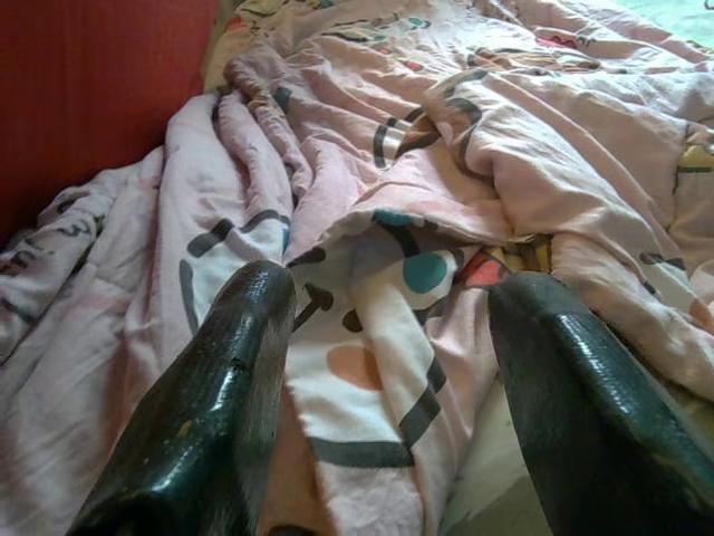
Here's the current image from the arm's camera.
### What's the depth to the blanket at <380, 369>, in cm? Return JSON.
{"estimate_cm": 22}

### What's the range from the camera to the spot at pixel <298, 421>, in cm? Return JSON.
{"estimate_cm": 19}

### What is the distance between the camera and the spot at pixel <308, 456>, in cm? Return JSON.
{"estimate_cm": 19}

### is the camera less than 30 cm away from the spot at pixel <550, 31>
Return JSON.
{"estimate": false}

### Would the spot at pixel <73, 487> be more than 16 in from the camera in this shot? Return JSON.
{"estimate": false}

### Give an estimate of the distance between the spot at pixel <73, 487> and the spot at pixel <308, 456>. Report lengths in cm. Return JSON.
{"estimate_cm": 10}

